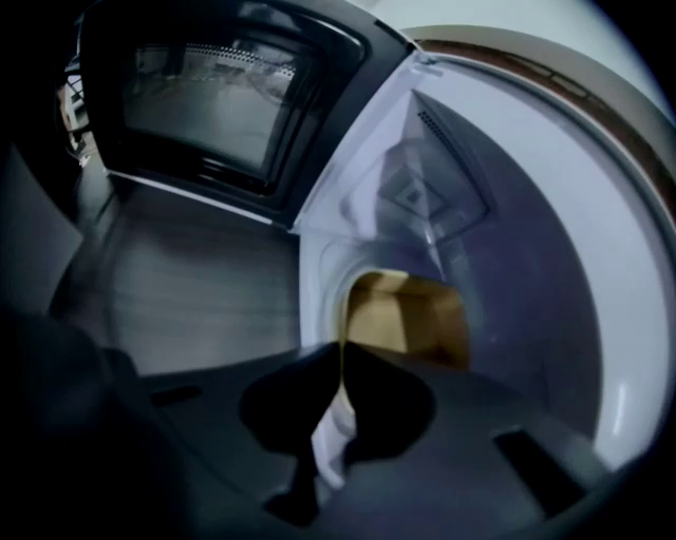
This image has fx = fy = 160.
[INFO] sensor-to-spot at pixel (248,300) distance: 0.17 m
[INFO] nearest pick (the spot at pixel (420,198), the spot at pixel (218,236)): The spot at pixel (218,236)
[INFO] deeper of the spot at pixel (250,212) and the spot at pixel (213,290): The spot at pixel (250,212)
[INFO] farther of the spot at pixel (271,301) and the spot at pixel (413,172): The spot at pixel (271,301)
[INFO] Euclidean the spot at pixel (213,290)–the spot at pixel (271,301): 0.07 m
